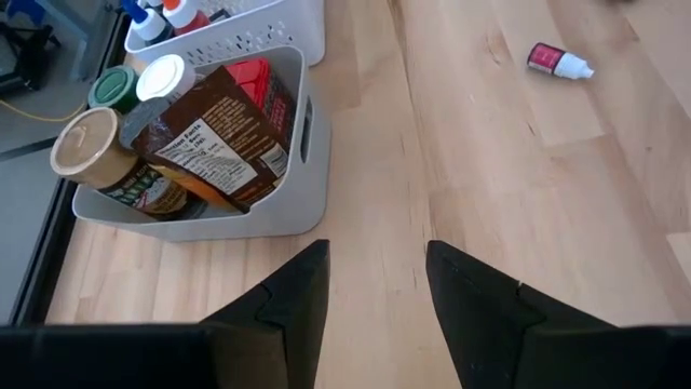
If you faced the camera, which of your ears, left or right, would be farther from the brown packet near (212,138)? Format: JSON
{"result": "left"}
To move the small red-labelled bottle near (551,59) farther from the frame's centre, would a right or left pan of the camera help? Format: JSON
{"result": "left"}
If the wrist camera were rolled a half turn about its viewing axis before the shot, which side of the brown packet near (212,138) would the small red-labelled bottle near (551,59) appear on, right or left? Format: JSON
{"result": "left"}
